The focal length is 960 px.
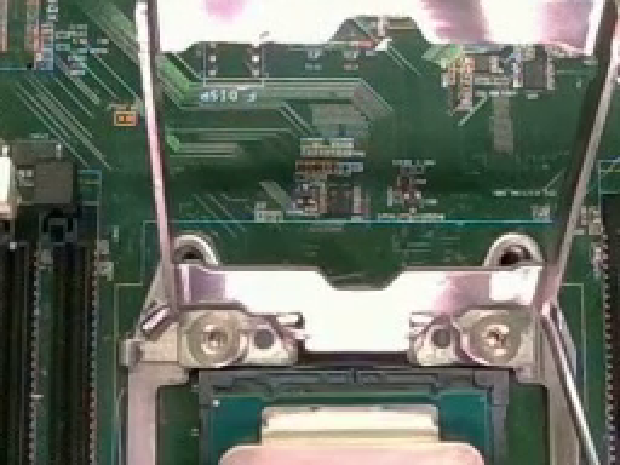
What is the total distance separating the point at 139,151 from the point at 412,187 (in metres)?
0.048

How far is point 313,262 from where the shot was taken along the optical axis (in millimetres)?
166

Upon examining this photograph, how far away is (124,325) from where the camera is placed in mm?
164

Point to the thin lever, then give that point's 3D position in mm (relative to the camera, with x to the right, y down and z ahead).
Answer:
[587,446], at (41, 32, 148)

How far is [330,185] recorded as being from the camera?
16.7 centimetres

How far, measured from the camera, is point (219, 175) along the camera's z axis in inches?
6.55

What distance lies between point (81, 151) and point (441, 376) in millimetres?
72

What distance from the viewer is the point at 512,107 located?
0.167 meters

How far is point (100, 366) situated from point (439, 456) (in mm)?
58

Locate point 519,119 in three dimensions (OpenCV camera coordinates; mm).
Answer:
(37, -20, 167)

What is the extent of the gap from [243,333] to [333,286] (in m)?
0.017

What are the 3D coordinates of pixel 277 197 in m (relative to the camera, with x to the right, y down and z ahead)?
(-0.006, -0.006, 0.166)

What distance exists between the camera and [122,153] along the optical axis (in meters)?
0.166

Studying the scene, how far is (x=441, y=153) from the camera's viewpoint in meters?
0.167

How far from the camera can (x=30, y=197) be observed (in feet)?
0.501
